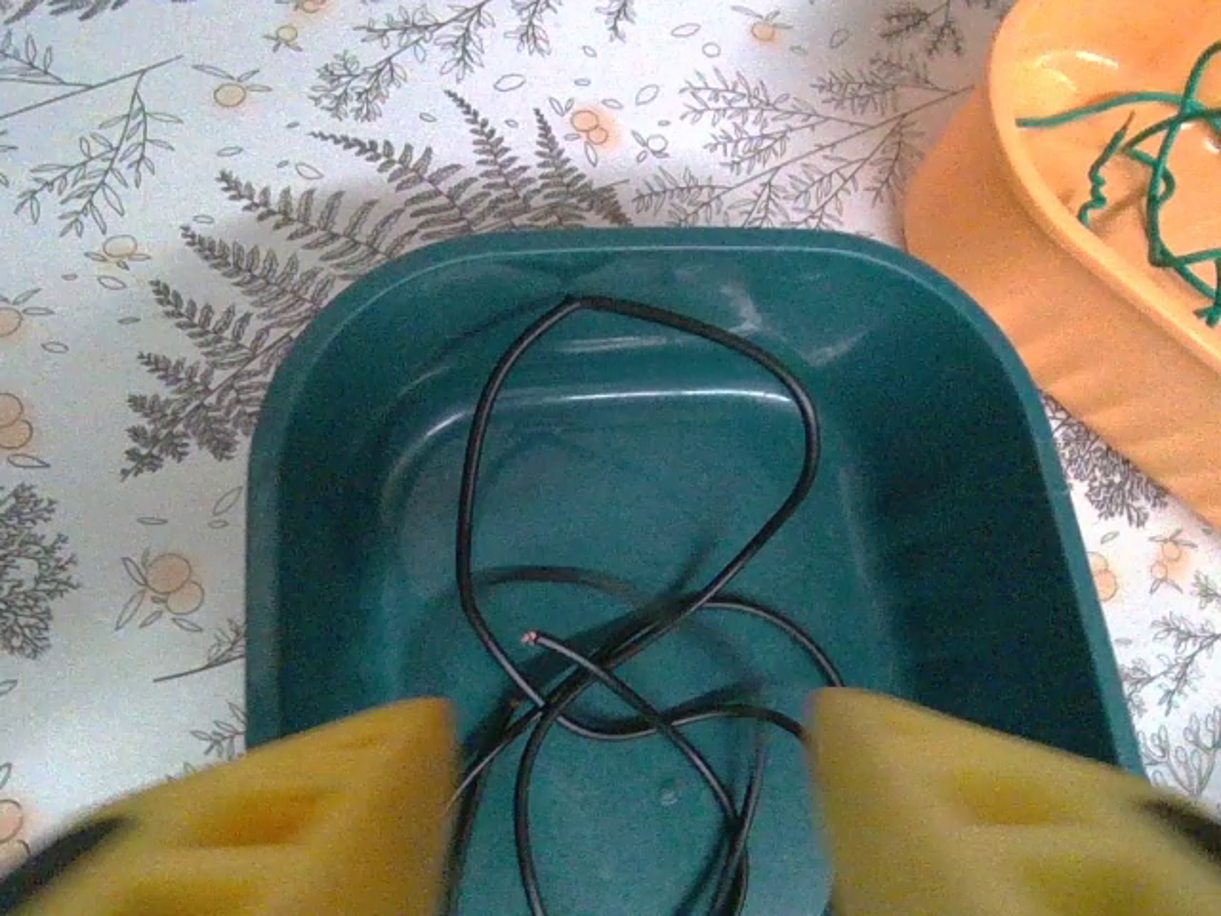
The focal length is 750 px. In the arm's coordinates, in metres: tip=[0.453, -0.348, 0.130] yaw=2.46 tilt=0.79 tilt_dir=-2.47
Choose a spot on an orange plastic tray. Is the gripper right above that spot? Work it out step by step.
Orange plastic tray: pixel (1031, 287)
Where the gripper would land: (550, 716)
Error right in the image: about 0.126 m
Error up in the image: about 0.110 m
Image right, in the arm's axes = (cos(yaw), sin(yaw)) = (cos(2.46), sin(2.46)) = (-0.777, 0.630)
Image up, in the arm's axes = (-sin(yaw), cos(yaw)) = (-0.630, -0.777)
Move = error right * image right + error up * image up = 0.126 * (-0.777, 0.630) + 0.110 * (-0.630, -0.777) = (-0.167, -0.006) m
Goal = tip + move = (0.453, -0.348) + (-0.167, -0.006) = (0.286, -0.354) m
Distance to move = sqrt((-0.167)^2 + (-0.006)^2) = 0.167 m
Lined up (within 0.02 m)? 0.167 >= 0.02, so no
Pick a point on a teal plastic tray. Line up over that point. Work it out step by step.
Teal plastic tray: pixel (630, 258)
Where the gripper would land: (550, 716)
Error right in the image: about 0.009 m
Error up in the image: about 0.092 m
Image right, in the arm's axes = (cos(yaw), sin(yaw)) = (cos(2.46), sin(2.46)) = (-0.777, 0.630)
Image up, in the arm's axes = (-sin(yaw), cos(yaw)) = (-0.630, -0.777)
Move = error right * image right + error up * image up = 0.009 * (-0.777, 0.630) + 0.092 * (-0.630, -0.777) = (-0.065, -0.066) m
Goal = tip + move = (0.453, -0.348) + (-0.065, -0.066) = (0.388, -0.414) m
Distance to move = sqrt((-0.065)^2 + (-0.066)^2) = 0.093 m
Lined up before moving (within 0.02 m)? 0.093 >= 0.02, so no
